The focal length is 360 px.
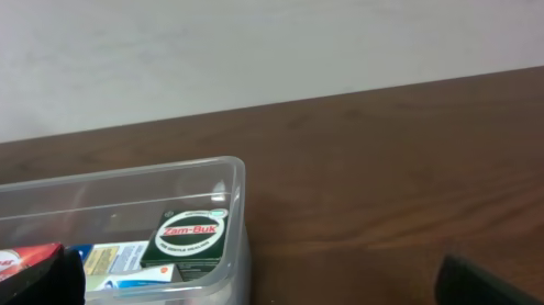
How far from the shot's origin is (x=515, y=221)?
318mm

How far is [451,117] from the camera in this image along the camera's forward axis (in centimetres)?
48.9

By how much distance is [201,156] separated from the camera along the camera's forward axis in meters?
0.499

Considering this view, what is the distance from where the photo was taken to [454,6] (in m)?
0.538

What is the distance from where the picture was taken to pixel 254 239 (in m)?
0.345

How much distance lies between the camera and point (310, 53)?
57.4cm

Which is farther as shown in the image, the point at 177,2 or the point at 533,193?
the point at 177,2

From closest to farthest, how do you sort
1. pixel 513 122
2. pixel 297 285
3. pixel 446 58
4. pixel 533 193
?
pixel 297 285 < pixel 533 193 < pixel 513 122 < pixel 446 58

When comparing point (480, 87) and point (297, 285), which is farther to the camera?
point (480, 87)

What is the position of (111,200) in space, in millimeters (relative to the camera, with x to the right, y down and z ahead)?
(-151, 45, 328)

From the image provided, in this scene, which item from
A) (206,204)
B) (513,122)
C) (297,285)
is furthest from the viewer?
(513,122)

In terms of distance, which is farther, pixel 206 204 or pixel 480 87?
pixel 480 87

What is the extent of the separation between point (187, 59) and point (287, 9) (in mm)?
179

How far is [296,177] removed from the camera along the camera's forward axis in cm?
42.3

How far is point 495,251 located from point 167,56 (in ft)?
1.671

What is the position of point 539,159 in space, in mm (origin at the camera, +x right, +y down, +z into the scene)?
(284, 8, 387)

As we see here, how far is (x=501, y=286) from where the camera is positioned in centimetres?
7.6

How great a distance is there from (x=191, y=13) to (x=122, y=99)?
0.650 ft

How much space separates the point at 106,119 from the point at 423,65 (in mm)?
556

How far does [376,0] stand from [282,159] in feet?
0.937

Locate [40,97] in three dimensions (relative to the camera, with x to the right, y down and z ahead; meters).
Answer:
(-0.412, -0.099, 0.613)

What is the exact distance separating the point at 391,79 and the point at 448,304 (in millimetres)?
552

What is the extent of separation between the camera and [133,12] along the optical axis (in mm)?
540
